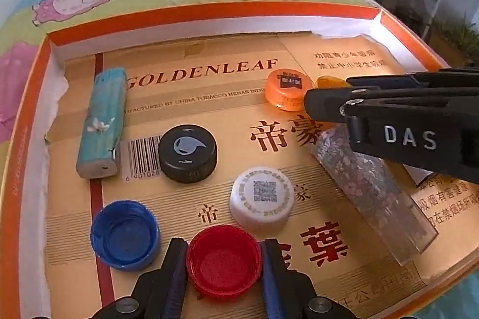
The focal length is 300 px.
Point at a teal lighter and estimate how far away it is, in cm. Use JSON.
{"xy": [100, 153], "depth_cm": 14.0}
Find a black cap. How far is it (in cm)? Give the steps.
Pixel: (187, 148)
Opposite edges: (186, 124), (189, 183)
Apparent span = √((189 − 186)² + (183 − 124)²) = 59 px
Physical span ≈ 3.1 cm
Distance from the camera = focal length × physical span ÷ apparent span = 300 × 3.1 ÷ 59 = 15.8 cm
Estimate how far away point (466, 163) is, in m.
0.06
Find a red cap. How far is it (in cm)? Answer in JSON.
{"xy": [225, 257], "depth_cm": 12.4}
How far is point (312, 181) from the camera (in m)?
0.16
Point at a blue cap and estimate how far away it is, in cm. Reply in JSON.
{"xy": [124, 232], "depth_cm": 12.3}
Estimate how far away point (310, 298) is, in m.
0.08
